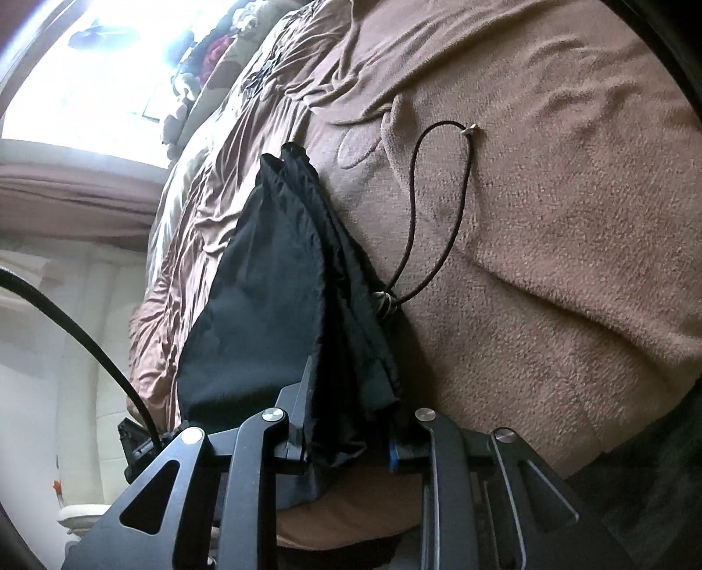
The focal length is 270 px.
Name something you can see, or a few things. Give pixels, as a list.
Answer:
- pants [272,285]
- dark drawstring [412,210]
- tan fleece blanket [548,241]
- bright window [88,65]
- black cable [86,338]

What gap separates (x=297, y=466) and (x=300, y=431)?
0.01 metres

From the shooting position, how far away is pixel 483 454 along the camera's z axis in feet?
0.21

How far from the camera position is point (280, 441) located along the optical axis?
0.07 m

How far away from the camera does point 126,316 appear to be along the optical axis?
3.713ft

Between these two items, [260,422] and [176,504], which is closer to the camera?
[176,504]

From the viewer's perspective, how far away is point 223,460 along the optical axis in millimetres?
64

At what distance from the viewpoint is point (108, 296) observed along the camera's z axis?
113.2 cm

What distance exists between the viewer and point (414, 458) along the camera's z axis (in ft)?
0.22

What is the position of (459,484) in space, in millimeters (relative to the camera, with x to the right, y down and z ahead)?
(27, 45, 50)

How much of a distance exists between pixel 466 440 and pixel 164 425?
39.05 inches

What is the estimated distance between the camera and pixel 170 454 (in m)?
0.06

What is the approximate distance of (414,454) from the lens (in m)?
0.07

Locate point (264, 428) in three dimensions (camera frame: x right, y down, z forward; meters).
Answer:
(-0.024, 0.040, 0.073)

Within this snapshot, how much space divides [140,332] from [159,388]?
13.96 inches

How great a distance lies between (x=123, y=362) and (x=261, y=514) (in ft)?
4.64

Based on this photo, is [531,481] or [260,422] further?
[260,422]
